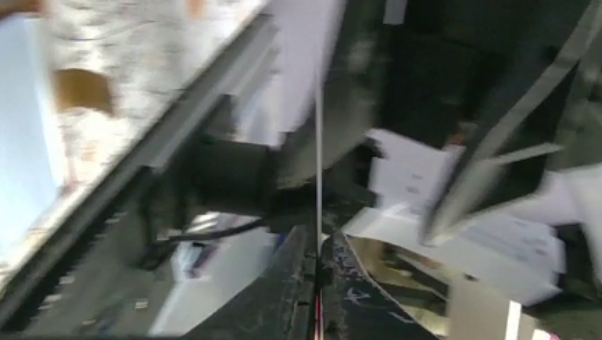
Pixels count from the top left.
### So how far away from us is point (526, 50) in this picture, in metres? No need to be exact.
0.21 m

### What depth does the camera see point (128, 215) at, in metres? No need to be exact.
0.41 m

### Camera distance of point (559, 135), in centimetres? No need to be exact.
23 cm

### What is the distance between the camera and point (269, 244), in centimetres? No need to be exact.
86 cm

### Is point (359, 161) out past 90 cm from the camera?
no

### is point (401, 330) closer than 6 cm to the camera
no

